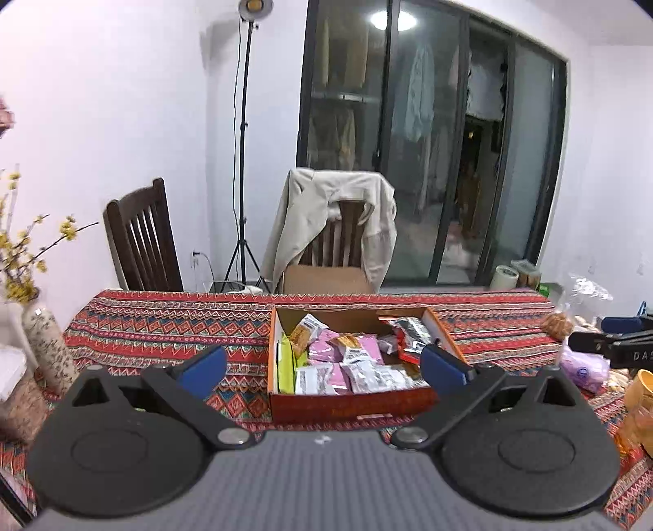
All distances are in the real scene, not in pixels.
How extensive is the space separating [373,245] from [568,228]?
2142 millimetres

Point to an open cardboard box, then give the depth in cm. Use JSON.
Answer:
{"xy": [351, 402], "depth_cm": 40.9}

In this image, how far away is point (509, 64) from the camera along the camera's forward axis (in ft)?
5.528

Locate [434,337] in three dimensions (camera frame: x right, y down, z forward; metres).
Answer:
(0.220, 0.130, 0.571)

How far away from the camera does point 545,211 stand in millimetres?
2223

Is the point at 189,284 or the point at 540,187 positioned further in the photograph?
the point at 540,187

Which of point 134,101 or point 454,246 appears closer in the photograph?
point 134,101

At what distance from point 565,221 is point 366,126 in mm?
2001

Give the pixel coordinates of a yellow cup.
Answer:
[641, 392]

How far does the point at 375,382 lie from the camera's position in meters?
0.458

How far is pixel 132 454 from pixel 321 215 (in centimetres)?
131.4

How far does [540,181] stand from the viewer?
2.133 m

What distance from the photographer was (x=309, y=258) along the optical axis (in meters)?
1.431

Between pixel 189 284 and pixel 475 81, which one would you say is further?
pixel 475 81

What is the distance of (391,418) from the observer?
1.436 ft

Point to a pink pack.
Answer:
(584,370)

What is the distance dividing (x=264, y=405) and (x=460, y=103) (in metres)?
2.278

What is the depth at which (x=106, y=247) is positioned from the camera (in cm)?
71.7

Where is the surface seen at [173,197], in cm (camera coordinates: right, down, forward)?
(-69.6, -34.2, 125.3)

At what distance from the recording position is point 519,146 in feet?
6.539
